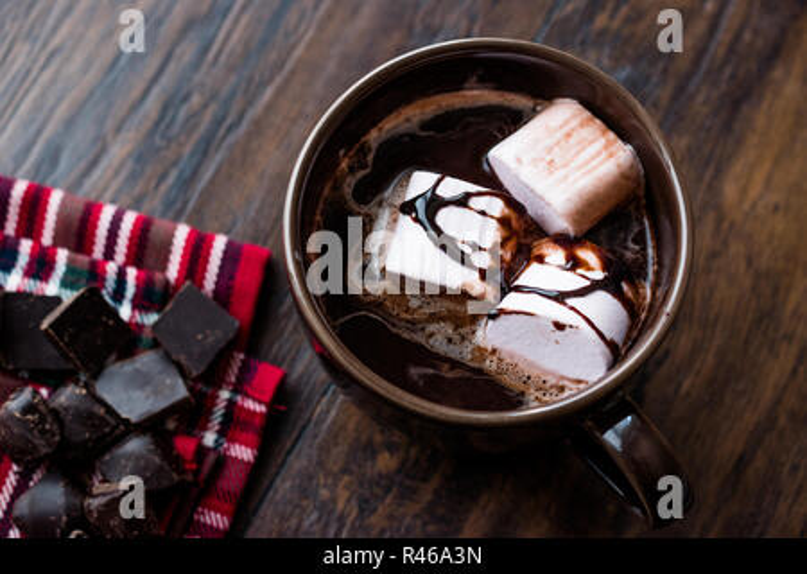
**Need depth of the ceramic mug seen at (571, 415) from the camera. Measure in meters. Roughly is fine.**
0.26 meters from the camera.

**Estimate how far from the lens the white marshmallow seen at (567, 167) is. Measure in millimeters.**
Close to 282 millimeters.

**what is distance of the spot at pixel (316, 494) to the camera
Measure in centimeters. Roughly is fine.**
About 33 centimeters from the camera.

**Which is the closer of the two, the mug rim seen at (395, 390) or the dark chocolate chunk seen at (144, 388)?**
The mug rim is nearer.

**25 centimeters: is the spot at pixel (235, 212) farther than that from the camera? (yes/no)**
yes

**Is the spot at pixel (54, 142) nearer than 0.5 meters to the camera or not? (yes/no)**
yes

